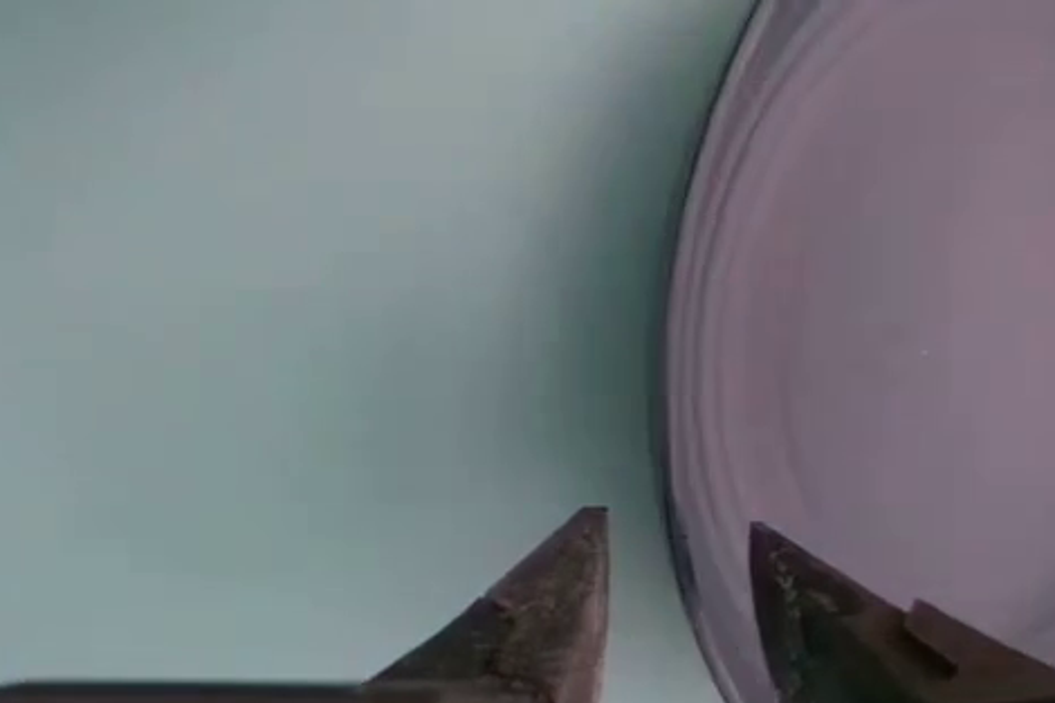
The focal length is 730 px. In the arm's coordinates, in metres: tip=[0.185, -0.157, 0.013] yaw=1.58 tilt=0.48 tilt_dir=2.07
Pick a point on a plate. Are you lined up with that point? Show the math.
Plate: pixel (991, 369)
Where the gripper would land: (625, 505)
Gap right in the image: about 0.081 m
Gap up in the image: about 0.020 m
Image right, in the arm's axes = (cos(yaw), sin(yaw)) = (cos(1.58), sin(1.58)) = (-0.009, 1.000)
Image up, in the arm's axes = (-sin(yaw), cos(yaw)) = (-1.000, -0.009)
Move = gap right * image right + gap up * image up = 0.081 * (-0.009, 1.000) + 0.020 * (-1.000, -0.009) = (-0.021, 0.081) m
Target = tip + move = (0.185, -0.157) + (-0.021, 0.081) = (0.164, -0.076) m
Length of the move = sqrt((-0.021)^2 + 0.081^2) = 0.084 m
Lined up (within 0.02 m)? 0.084 >= 0.02, so no
